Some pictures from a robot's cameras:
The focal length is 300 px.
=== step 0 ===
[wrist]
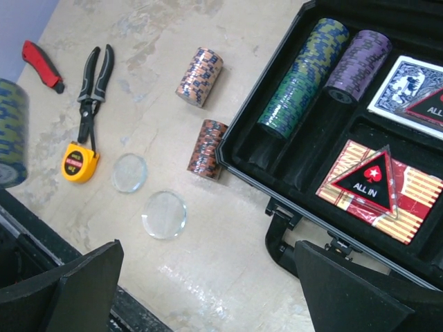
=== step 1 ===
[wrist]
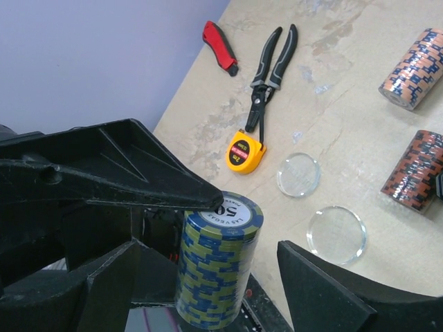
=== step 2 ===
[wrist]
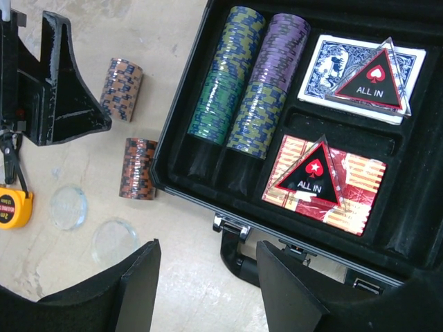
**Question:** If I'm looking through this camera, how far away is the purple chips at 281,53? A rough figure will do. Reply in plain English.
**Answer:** It's 28 cm away.

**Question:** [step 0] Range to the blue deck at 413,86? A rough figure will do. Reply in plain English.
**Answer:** 30 cm.

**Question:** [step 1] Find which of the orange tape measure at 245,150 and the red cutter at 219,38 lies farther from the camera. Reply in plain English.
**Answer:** The red cutter is the farther one.

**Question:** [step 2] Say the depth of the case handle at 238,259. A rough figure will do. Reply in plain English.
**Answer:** Approximately 29 cm.

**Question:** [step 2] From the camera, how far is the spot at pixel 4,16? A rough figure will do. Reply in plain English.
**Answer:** Somewhere near 20 cm.

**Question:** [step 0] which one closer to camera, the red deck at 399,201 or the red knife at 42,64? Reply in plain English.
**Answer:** Should be the red deck.

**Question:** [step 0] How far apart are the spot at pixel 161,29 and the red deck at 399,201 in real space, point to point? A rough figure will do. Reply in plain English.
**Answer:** Roughly 42 cm in a straight line.

